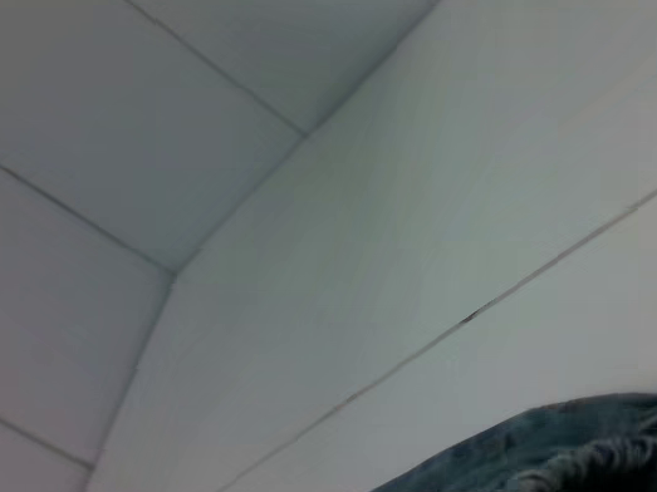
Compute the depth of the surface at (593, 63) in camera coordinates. Approx. 0.500 meters.
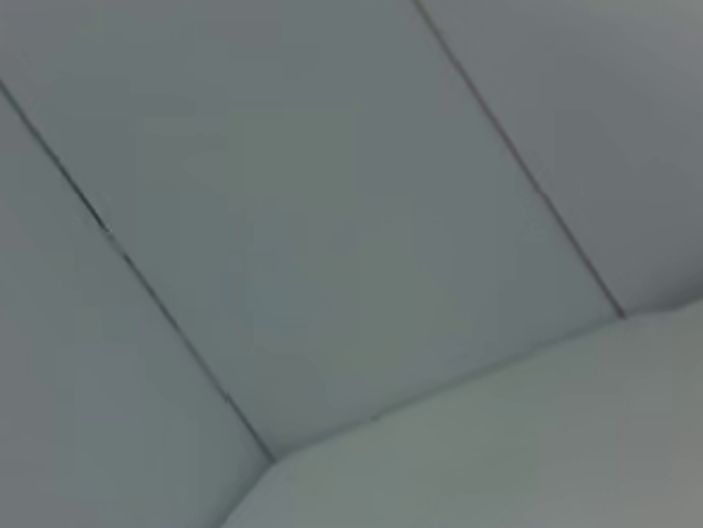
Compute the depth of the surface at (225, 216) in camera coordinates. Approx. 1.164 meters.
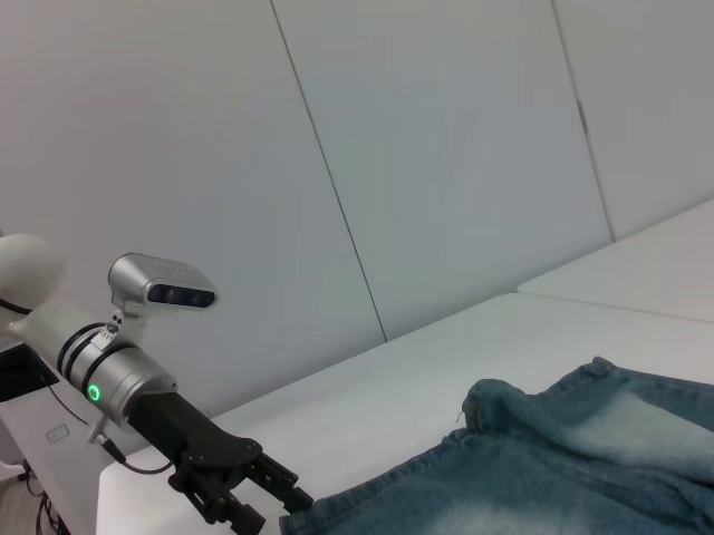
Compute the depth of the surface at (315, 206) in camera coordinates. Approx. 0.902 meters.
